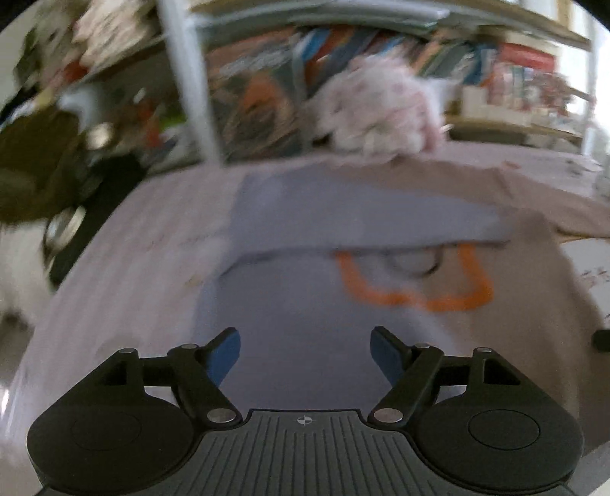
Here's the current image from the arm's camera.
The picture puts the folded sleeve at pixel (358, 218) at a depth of 305 mm.
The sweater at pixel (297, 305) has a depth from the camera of 225 mm.
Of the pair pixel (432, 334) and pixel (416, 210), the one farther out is pixel (416, 210).
